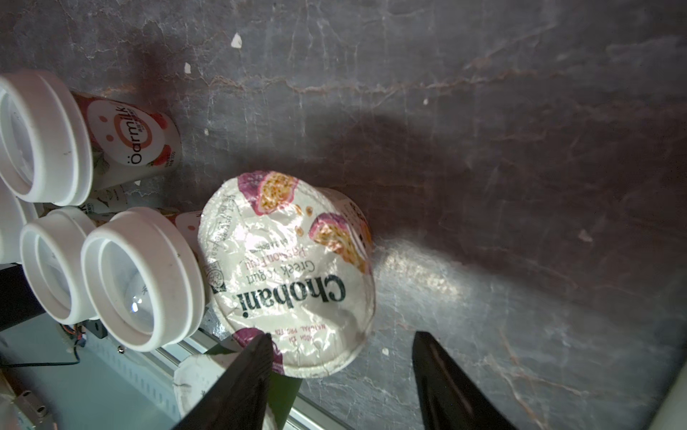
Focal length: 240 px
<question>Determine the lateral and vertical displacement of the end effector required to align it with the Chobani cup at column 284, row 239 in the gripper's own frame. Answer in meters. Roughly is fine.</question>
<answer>left 0.03 m / up 0.03 m</answer>
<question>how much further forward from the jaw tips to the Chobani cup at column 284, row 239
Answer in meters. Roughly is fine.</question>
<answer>0.03 m</answer>
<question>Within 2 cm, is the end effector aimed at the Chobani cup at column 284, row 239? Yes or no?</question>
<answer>no</answer>
